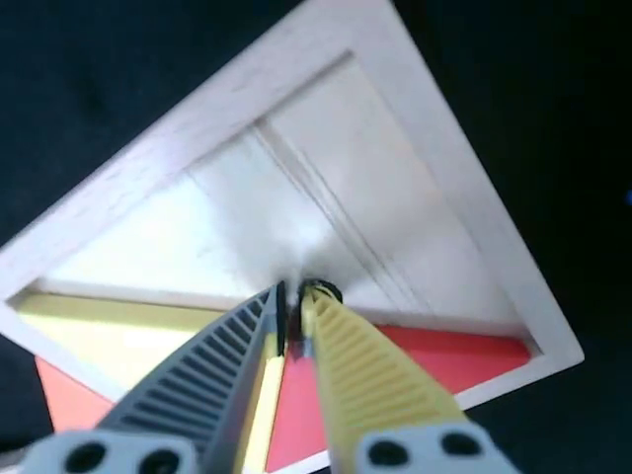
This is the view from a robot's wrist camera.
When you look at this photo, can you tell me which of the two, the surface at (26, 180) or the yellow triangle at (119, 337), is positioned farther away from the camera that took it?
yellow triangle at (119, 337)
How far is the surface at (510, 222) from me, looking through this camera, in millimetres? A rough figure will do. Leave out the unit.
99
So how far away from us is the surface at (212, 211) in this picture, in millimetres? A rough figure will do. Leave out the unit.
100
